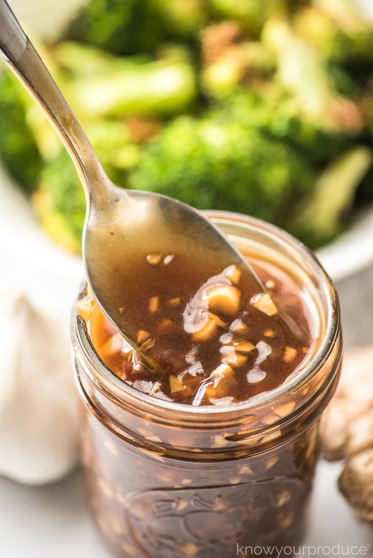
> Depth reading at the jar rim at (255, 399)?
roughly 9.6 inches
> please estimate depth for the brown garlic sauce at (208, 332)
roughly 10.3 inches
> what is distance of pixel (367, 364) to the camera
roughly 12.9 inches
